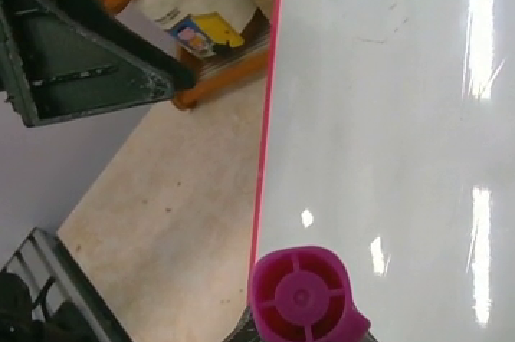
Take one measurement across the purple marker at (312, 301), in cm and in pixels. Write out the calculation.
True span ≈ 1.8 cm
Opposite edges: (249, 301), (351, 301)
Span in pixels = 351 - 249 = 102 px
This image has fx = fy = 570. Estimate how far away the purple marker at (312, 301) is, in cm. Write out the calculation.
Depth = focal length × true span / span in pixels = 570 × 1.8 / 102 = 10.1 cm
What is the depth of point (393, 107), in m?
0.332
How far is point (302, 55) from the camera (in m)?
0.377
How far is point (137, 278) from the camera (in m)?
0.622
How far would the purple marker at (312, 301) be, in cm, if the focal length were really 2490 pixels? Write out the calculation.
Depth = focal length × true span / span in pixels = 2490 × 1.8 / 102 = 43.9 cm
